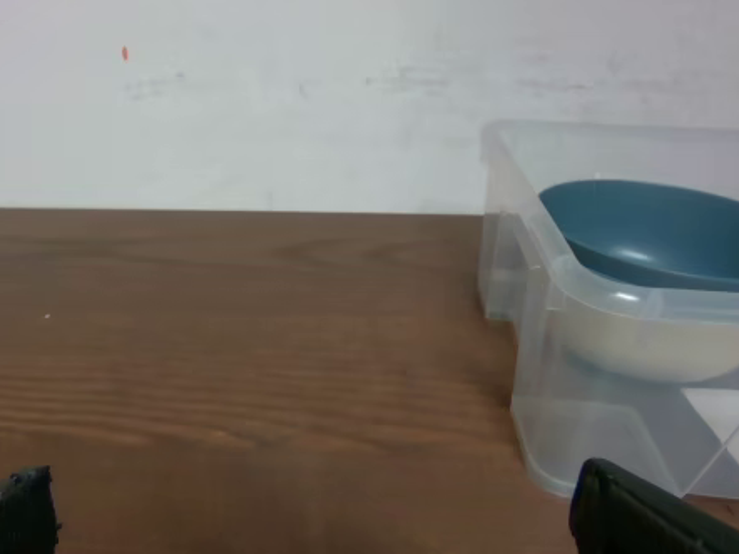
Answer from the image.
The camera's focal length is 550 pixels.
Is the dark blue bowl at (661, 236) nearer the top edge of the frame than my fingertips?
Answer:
yes
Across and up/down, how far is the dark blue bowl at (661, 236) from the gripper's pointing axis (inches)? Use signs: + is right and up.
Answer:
(11.1, -2.8)
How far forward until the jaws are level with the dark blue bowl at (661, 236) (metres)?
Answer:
0.333
